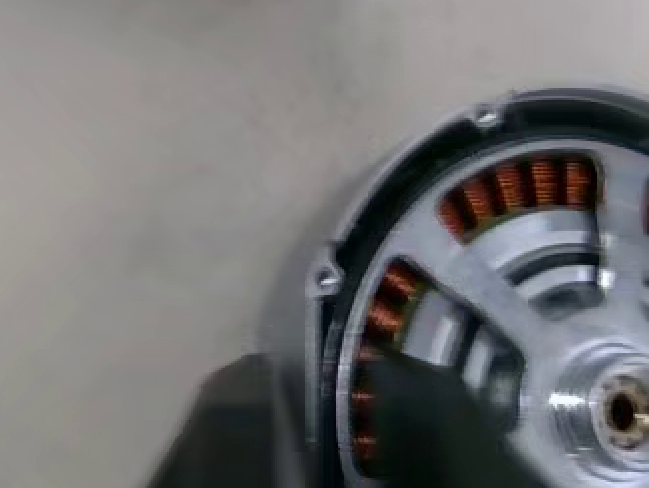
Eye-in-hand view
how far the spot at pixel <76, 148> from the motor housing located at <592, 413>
Roughly 3.3 inches
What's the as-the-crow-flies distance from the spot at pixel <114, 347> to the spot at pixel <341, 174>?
Roughly 1.9 inches
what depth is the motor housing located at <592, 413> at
Roughly 4.3 inches
